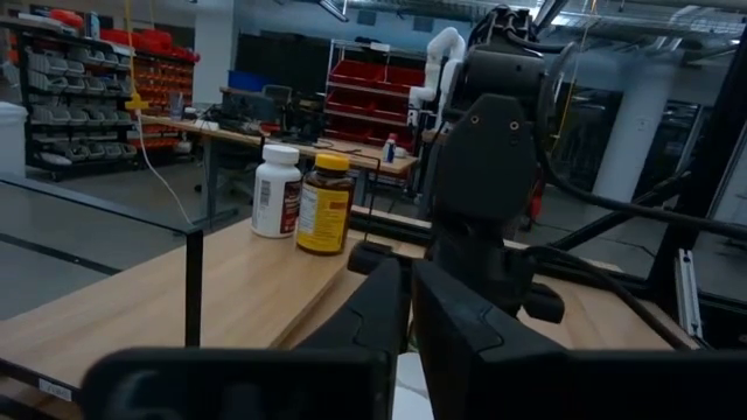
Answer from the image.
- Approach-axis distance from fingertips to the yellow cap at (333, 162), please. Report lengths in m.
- 0.40 m
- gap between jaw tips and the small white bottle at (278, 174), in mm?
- 450 mm
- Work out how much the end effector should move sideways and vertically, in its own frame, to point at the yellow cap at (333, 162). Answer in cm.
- 7 cm to the left / 5 cm down
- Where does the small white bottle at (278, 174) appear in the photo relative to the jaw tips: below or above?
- above
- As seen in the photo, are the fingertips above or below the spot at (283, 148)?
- below
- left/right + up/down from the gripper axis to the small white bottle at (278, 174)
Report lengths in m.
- 0.15 m to the left / 0.07 m down
